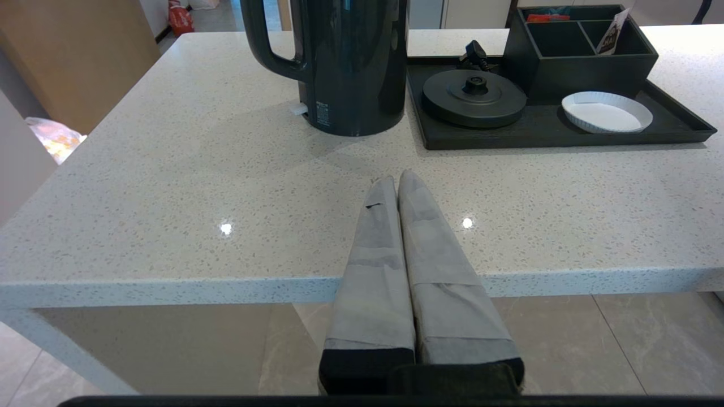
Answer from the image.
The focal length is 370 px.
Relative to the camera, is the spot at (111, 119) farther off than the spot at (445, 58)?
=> No
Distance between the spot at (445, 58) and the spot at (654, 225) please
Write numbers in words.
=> Thirty-seven centimetres
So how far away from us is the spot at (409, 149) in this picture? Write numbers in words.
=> Forty-four centimetres
